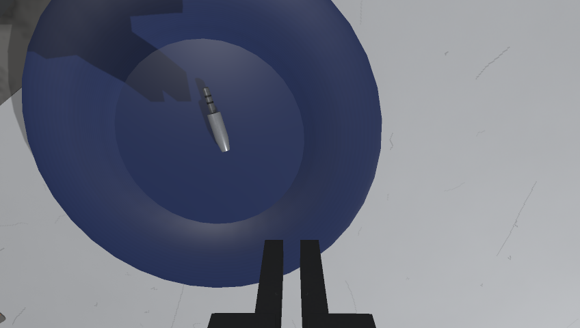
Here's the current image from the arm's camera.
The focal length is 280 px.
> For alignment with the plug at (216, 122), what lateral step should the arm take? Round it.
Left by 0.04 meters.
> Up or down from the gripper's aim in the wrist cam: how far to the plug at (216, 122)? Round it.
Up by 0.04 meters.
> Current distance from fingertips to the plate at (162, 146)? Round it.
0.10 meters.
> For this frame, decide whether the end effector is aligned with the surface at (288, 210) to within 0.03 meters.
Yes.
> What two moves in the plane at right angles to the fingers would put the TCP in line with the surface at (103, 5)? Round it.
Left by 0.09 meters, up by 0.09 meters.
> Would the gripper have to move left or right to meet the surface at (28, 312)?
Left.
